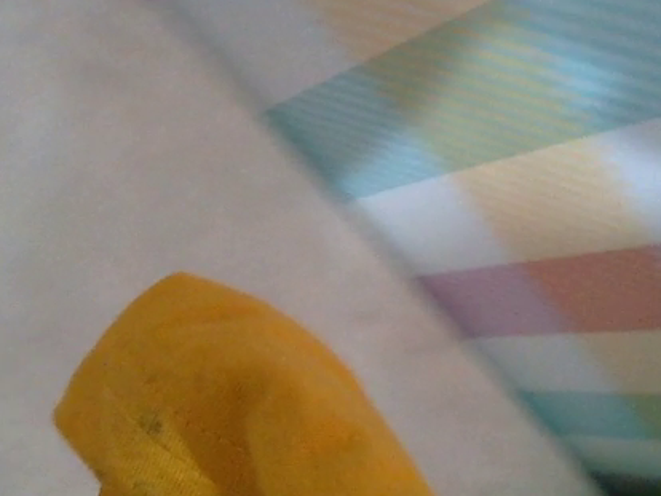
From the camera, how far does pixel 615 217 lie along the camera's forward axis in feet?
1.188

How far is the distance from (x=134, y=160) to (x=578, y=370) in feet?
1.248

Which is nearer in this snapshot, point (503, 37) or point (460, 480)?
point (503, 37)

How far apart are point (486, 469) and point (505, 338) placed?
11.1cm

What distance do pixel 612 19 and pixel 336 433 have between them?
0.256m

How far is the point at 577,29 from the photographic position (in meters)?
0.284

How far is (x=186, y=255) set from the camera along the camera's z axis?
0.346 meters

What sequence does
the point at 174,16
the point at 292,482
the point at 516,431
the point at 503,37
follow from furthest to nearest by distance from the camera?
the point at 516,431 → the point at 174,16 → the point at 503,37 → the point at 292,482

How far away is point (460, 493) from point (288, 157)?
295mm

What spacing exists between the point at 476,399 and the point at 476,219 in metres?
0.183

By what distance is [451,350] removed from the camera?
501mm

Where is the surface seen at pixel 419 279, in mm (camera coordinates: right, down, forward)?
(67, 25, 485)

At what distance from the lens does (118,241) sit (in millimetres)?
319

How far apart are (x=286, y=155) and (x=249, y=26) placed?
85 mm

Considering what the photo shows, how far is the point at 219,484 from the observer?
0.088 meters

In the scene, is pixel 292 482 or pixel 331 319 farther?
pixel 331 319

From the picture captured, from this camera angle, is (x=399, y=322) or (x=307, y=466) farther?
(x=399, y=322)

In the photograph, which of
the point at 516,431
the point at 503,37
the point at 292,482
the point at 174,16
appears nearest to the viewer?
the point at 292,482

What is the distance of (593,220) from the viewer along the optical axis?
0.371m

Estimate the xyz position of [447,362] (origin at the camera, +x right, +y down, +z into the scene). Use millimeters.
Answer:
(92, 91, 496)

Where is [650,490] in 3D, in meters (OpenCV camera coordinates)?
(0.331, 0.251, 0.644)

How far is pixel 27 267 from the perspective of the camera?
0.938 feet

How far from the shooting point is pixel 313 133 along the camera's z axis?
0.401 m
